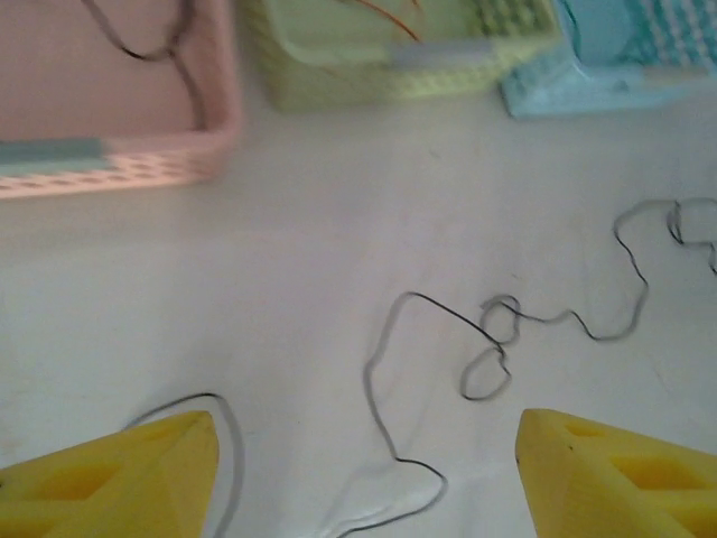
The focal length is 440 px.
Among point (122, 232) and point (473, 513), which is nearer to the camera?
point (122, 232)

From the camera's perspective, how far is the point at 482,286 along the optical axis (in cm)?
35.0

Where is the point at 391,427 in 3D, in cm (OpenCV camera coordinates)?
(2.3, 11.1, 30.6)

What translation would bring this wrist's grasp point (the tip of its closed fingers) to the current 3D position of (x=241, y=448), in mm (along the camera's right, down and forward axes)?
(-75, 78, 180)

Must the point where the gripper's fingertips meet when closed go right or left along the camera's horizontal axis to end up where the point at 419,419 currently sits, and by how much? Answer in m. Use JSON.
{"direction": "right", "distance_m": 0.041}

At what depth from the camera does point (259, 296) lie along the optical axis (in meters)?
0.293

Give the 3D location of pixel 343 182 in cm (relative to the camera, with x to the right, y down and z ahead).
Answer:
(-1.2, -6.4, 32.7)

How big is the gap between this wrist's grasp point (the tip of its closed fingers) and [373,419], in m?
0.221

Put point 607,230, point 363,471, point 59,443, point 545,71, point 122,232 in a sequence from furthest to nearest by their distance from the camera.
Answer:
point 607,230 > point 545,71 > point 363,471 > point 122,232 > point 59,443

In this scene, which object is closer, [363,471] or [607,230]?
[363,471]

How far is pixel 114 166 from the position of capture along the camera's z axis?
0.797 feet

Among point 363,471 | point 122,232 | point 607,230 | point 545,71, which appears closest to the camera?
point 122,232

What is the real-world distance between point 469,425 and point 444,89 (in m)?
0.263

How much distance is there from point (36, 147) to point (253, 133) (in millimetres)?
143

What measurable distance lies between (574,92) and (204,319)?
0.323m

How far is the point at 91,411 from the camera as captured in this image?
252mm

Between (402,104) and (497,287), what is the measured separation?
0.166m

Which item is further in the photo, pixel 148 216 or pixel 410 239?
pixel 410 239

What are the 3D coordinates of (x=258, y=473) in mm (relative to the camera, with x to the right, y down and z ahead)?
(-63, 128, 274)

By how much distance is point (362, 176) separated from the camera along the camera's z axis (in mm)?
333

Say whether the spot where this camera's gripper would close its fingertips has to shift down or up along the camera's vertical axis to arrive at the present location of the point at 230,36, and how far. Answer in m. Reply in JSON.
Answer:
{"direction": "up", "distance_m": 0.159}

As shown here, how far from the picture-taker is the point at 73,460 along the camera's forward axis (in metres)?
0.072

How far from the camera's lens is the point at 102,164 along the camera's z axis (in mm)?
207

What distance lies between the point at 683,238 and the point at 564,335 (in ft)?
0.612

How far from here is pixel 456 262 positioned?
1.135ft

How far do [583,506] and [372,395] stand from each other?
0.245 m

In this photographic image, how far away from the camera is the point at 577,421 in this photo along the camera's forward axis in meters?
0.083
